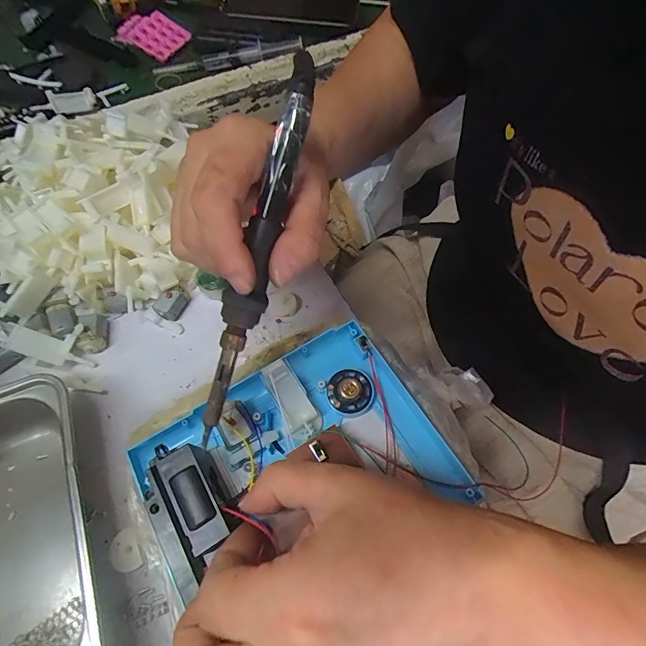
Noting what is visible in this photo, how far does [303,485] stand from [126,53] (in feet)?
1.737

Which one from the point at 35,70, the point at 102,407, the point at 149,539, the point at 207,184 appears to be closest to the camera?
the point at 207,184

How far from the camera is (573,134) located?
0.163m

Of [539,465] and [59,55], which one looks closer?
[539,465]

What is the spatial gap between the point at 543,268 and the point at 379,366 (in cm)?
11.1

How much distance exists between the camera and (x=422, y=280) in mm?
381

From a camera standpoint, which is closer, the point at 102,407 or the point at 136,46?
the point at 102,407

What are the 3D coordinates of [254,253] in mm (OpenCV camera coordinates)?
(-33, -34, 189)

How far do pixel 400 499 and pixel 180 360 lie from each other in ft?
0.657

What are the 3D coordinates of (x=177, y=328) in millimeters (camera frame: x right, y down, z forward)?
(-115, 4, 308)

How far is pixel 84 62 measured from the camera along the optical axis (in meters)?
0.438

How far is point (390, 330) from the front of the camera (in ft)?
1.218

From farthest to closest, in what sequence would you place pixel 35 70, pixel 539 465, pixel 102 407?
pixel 35 70
pixel 539 465
pixel 102 407

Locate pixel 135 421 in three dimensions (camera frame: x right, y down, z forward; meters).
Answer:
(-0.134, 0.070, 0.277)

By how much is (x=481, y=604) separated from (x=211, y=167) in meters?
0.208

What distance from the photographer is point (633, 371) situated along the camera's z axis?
7.56 inches

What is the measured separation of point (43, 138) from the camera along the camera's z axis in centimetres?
31.0

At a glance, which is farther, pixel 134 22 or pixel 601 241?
pixel 134 22

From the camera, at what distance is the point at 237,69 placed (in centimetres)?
44.4

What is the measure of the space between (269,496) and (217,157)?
15.7 cm

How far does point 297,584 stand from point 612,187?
0.642ft

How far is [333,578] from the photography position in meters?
0.139

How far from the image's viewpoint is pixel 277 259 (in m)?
0.186
